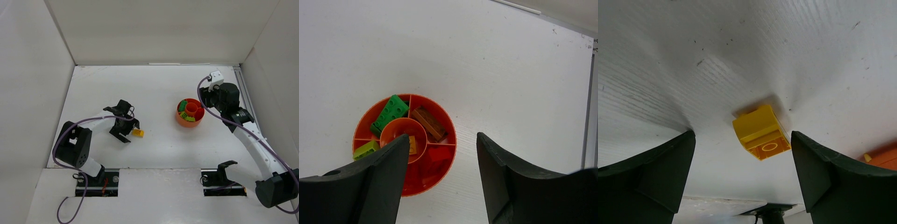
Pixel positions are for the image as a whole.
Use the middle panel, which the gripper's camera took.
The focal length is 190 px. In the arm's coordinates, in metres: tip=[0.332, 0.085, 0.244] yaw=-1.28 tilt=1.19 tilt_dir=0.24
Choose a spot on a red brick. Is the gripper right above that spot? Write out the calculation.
Red brick: at (437, 154)
Spot straight below the gripper: (436, 152)
Error right in the image ≈ 0.001 m
Error up in the image ≈ -0.001 m
Image right, in the arm's axes = (cos(yaw), sin(yaw)) = (cos(-1.28), sin(-1.28)) = (0.287, -0.958)
Image up, in the arm's axes = (-sin(yaw), cos(yaw)) = (0.958, 0.287)
Move = error right * image right + error up * image up = 0.001 * (0.287, -0.958) + (-0.001) * (0.958, 0.287) = (-0.001, -0.001) m
Target = tip + move = (0.332, 0.085) + (-0.001, -0.001) = (0.331, 0.084) m
Length of the move = sqrt((-0.001)^2 + (-0.001)^2) = 0.001 m
Lined up (within 0.02 m)? 0.001 < 0.02, so yes
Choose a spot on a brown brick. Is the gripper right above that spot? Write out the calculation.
Brown brick: at (430, 123)
Spot straight below the gripper: (436, 152)
Error right in the image ≈ -0.010 m
Error up in the image ≈ 0.050 m
Image right, in the arm's axes = (cos(yaw), sin(yaw)) = (cos(-1.28), sin(-1.28)) = (0.287, -0.958)
Image up, in the arm's axes = (-sin(yaw), cos(yaw)) = (0.958, 0.287)
Move = error right * image right + error up * image up = -0.010 * (0.287, -0.958) + 0.050 * (0.958, 0.287) = (0.045, 0.024) m
Target = tip + move = (0.332, 0.085) + (0.045, 0.024) = (0.377, 0.109) m
Length of the move = sqrt(0.045^2 + 0.024^2) = 0.051 m
Lined up (within 0.02 m)? 0.051 >= 0.02, so no
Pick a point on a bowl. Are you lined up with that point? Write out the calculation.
Bowl: at (362, 133)
Spot straight below the gripper: (436, 152)
Error right in the image ≈ -0.112 m
Error up in the image ≈ 0.030 m
Image right, in the arm's axes = (cos(yaw), sin(yaw)) = (cos(-1.28), sin(-1.28)) = (0.287, -0.958)
Image up, in the arm's axes = (-sin(yaw), cos(yaw)) = (0.958, 0.287)
Move = error right * image right + error up * image up = -0.112 * (0.287, -0.958) + 0.030 * (0.958, 0.287) = (-0.003, 0.116) m
Target = tip + move = (0.332, 0.085) + (-0.003, 0.116) = (0.329, 0.201) m
Length of the move = sqrt((-0.003)^2 + 0.116^2) = 0.116 m
Lined up (within 0.02 m)? 0.116 >= 0.02, so no
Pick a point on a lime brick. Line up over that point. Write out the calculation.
Lime brick: at (367, 149)
Spot straight below the gripper: (436, 152)
Error right in the image ≈ -0.094 m
Error up in the image ≈ 0.003 m
Image right, in the arm's axes = (cos(yaw), sin(yaw)) = (cos(-1.28), sin(-1.28)) = (0.287, -0.958)
Image up, in the arm's axes = (-sin(yaw), cos(yaw)) = (0.958, 0.287)
Move = error right * image right + error up * image up = -0.094 * (0.287, -0.958) + 0.003 * (0.958, 0.287) = (-0.024, 0.091) m
Target = tip + move = (0.332, 0.085) + (-0.024, 0.091) = (0.308, 0.176) m
Length of the move = sqrt((-0.024)^2 + 0.091^2) = 0.094 m
Lined up to begin with (within 0.02 m)? 0.094 >= 0.02, so no
